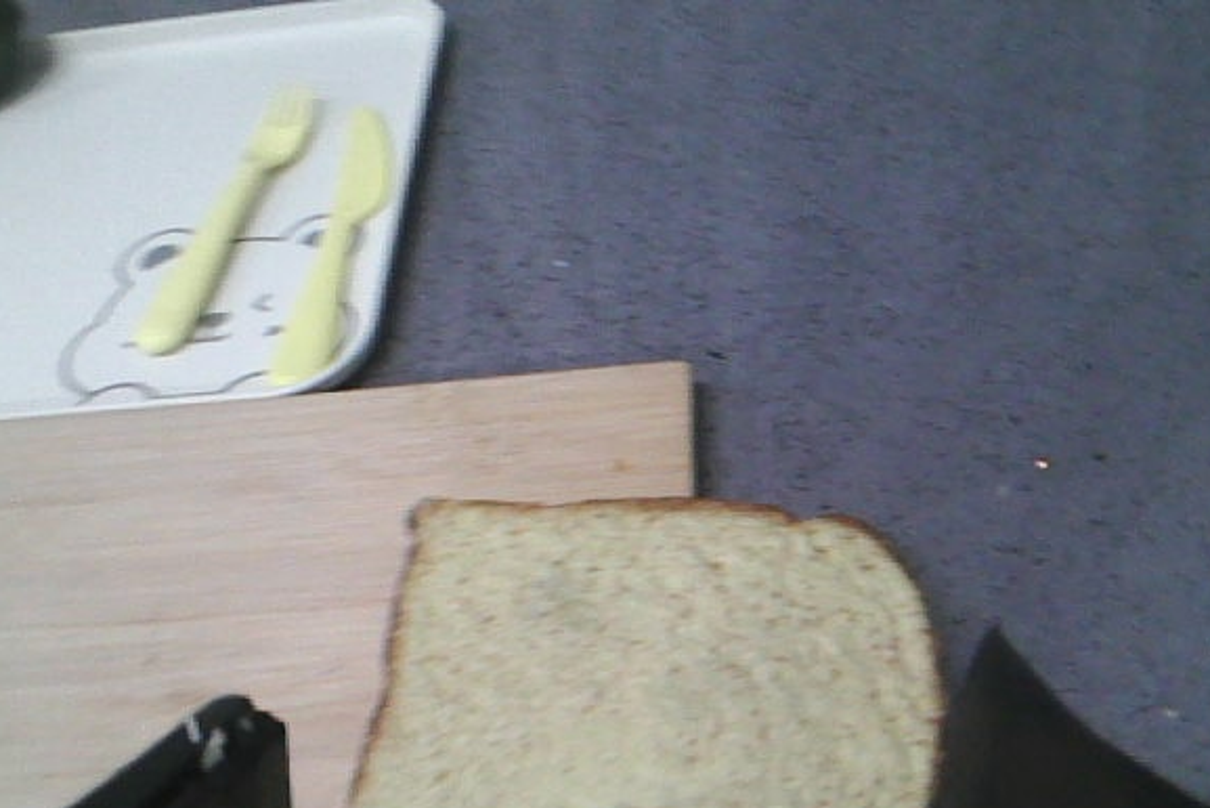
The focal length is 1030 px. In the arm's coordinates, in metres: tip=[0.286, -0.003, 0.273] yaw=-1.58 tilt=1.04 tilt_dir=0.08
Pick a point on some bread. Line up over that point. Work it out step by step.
Bread: at (661, 712)
Going straight down, the gripper lands: below the picture
Gap right in the picture ~ -0.007 m
Gap up in the picture ~ 0.068 m
Picture right, in the arm's axes = (cos(yaw), sin(yaw)) = (cos(-1.58), sin(-1.58)) = (-0.009, -1.000)
Picture up, in the arm's axes = (-sin(yaw), cos(yaw)) = (1.000, -0.009)
Move = gap right * picture right + gap up * picture up = -0.007 * (-0.009, -1.000) + 0.068 * (1.000, -0.009) = (0.068, 0.006) m
New position = tip + move = (0.286, -0.003) + (0.068, 0.006) = (0.354, 0.003) m
Length of the move = sqrt(0.068**2 + 0.006**2) = 0.068 m
Lined up to begin with (within 0.02 m)? 0.068 >= 0.02, so no
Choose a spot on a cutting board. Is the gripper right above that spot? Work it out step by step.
Cutting board: at (139, 565)
Going straight down, the gripper lands: below the picture
Gap right in the picture ~ -0.169 m
Gap up in the picture ~ 0.135 m
Picture right, in the arm's axes = (cos(yaw), sin(yaw)) = (cos(-1.58), sin(-1.58)) = (-0.009, -1.000)
Picture up, in the arm's axes = (-sin(yaw), cos(yaw)) = (1.000, -0.009)
Move = gap right * picture right + gap up * picture up = -0.169 * (-0.009, -1.000) + 0.135 * (1.000, -0.009) = (0.137, 0.168) m
New position = tip + move = (0.286, -0.003) + (0.137, 0.168) = (0.423, 0.165) m
Length of the move = sqrt(0.137**2 + 0.168**2) = 0.217 m
Lined up (within 0.02 m)? 0.217 >= 0.02, so no
